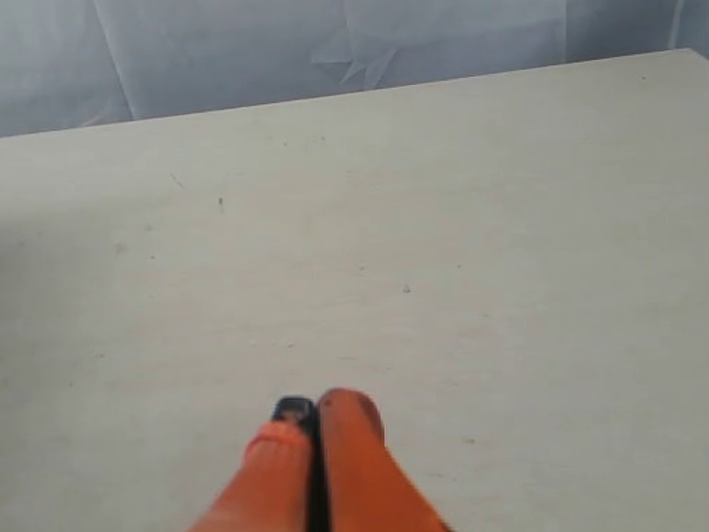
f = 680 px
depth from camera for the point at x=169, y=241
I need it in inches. 19.3 in
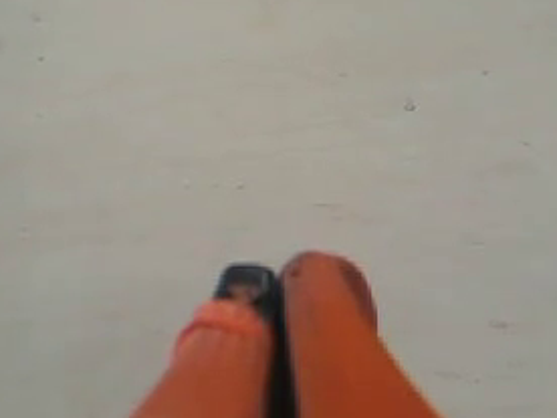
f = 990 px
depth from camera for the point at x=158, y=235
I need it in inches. 15.1 in
